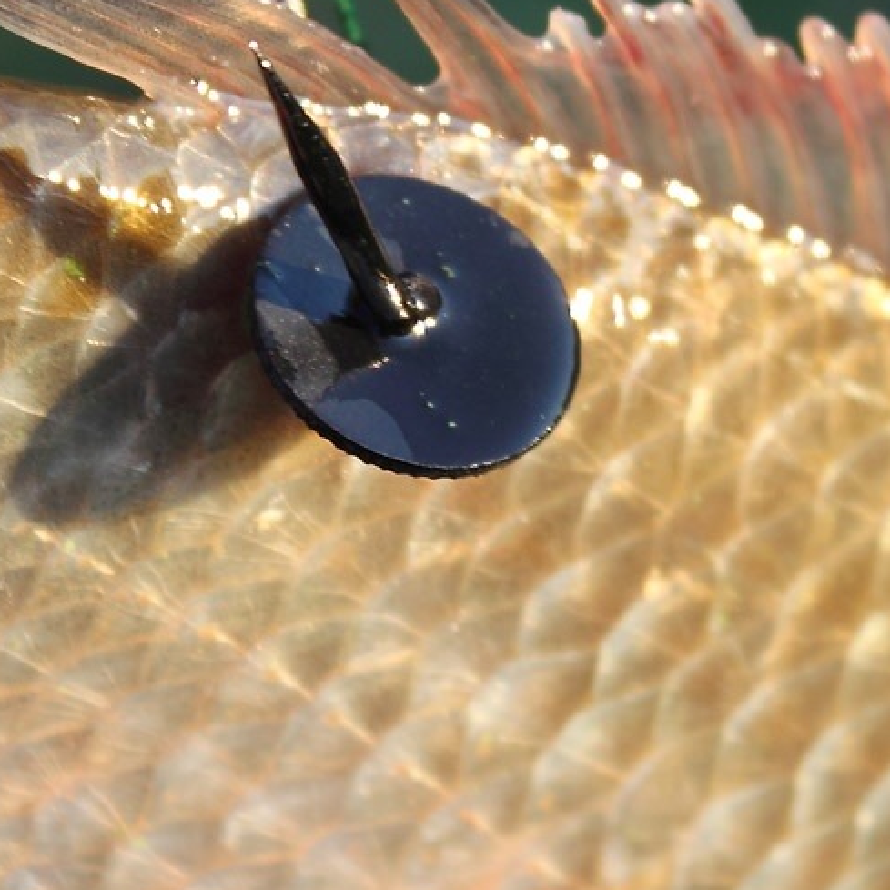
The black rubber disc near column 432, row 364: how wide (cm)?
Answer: 1.8 centimeters.
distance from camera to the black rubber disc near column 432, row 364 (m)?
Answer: 0.172 meters.
